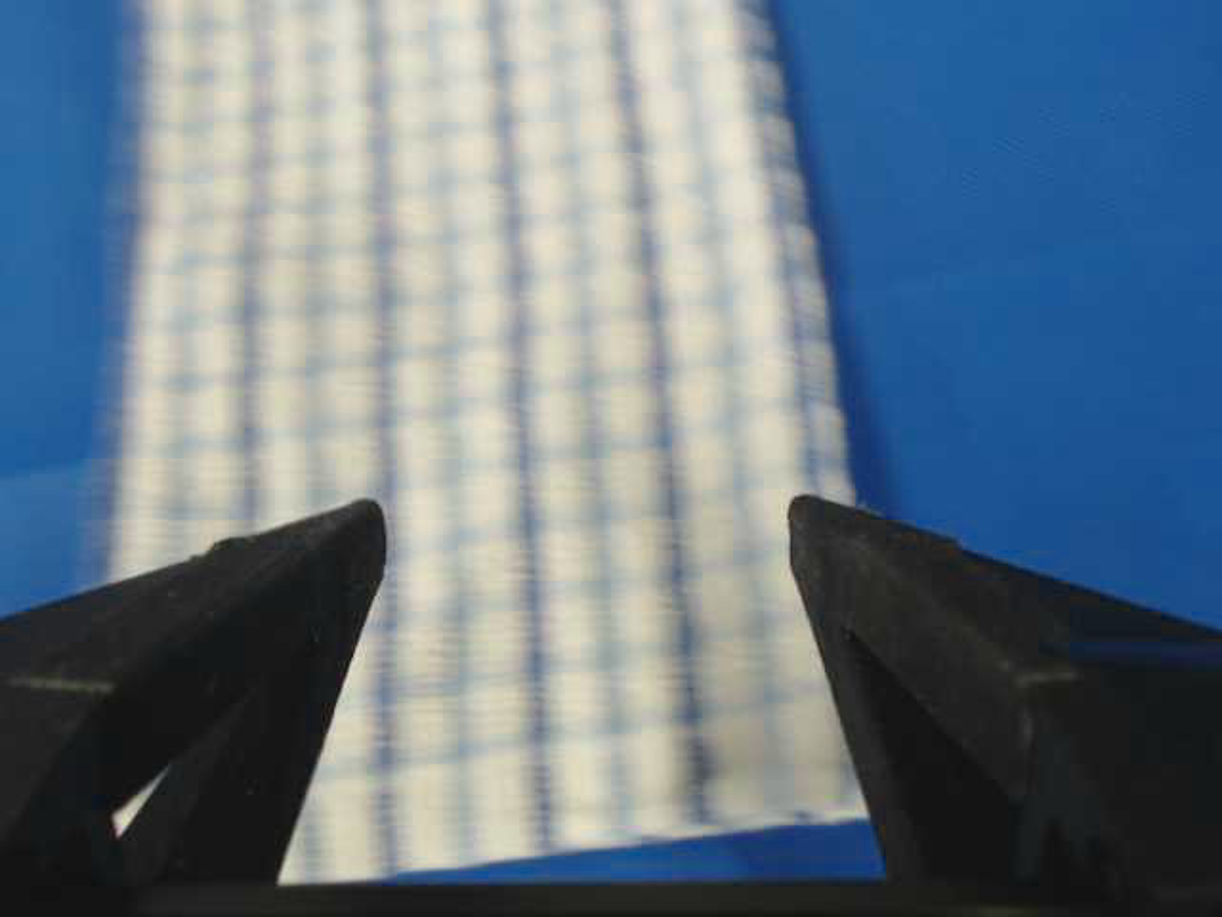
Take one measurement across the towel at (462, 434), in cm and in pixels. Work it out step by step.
Physical size ≈ 13.8 cm
Edge pixels: (121, 443), (845, 425)
Size in the image = sqrt((845 - 121)^2 + (443 - 425)^2) = 724 px
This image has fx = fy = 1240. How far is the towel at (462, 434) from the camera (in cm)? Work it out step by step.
Depth = focal length * physical size / size in the image = 1240 * 13.8 / 724 = 23.6 cm
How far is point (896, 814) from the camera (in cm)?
12.7
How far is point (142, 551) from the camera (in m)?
0.232
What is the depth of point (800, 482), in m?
0.220
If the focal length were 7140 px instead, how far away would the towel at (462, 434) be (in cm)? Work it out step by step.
Depth = focal length * physical size / size in the image = 7140 * 13.8 / 724 = 136.1 cm
